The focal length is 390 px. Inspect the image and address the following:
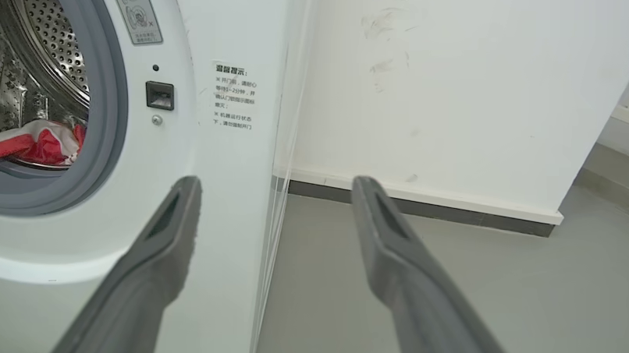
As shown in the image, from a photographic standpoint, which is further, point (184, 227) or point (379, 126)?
point (379, 126)

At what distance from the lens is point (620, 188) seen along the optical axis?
124.2cm

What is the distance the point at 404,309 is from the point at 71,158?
1.645ft

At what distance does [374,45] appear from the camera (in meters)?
0.837

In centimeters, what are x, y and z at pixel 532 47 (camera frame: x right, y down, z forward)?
(44.1, -26.5, 81.9)

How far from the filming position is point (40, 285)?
0.409m

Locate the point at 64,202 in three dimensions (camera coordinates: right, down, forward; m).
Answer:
(-0.255, 0.026, 0.365)

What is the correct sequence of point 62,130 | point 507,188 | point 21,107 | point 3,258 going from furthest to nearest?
point 507,188
point 21,107
point 62,130
point 3,258

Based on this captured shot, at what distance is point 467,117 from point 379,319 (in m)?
0.486

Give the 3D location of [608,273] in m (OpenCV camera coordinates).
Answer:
(0.694, 0.231, 0.976)

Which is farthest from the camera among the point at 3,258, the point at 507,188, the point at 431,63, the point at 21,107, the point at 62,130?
the point at 507,188

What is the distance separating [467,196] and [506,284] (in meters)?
0.224

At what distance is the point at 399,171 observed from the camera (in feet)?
3.247

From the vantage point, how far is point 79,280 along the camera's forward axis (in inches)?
15.67

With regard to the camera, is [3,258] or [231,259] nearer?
[231,259]

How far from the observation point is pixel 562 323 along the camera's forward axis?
0.822 m

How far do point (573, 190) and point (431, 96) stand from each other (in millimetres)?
715

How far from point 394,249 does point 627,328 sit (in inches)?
40.03

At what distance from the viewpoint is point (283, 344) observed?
0.674 m

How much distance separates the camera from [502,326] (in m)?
0.778

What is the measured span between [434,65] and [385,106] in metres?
0.133

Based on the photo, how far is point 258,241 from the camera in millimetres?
350

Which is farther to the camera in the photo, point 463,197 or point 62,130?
point 463,197
